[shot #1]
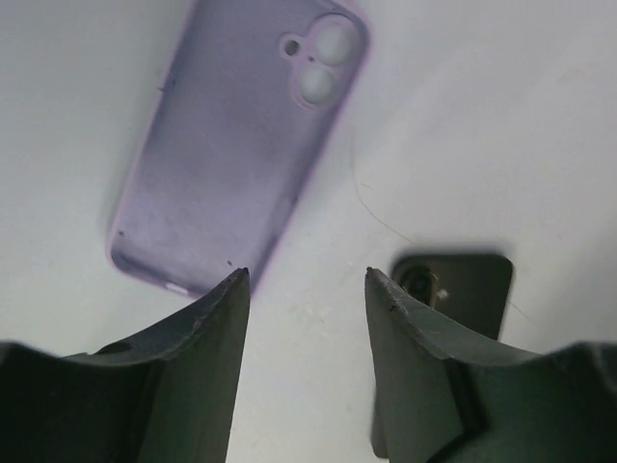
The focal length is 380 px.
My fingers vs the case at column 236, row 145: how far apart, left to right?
0.032 meters to the left
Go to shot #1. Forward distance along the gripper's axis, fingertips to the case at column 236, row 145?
0.060 meters
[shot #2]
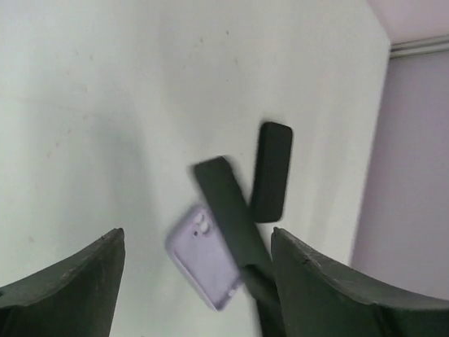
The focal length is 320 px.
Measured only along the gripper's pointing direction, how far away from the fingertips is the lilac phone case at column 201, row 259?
0.115 meters
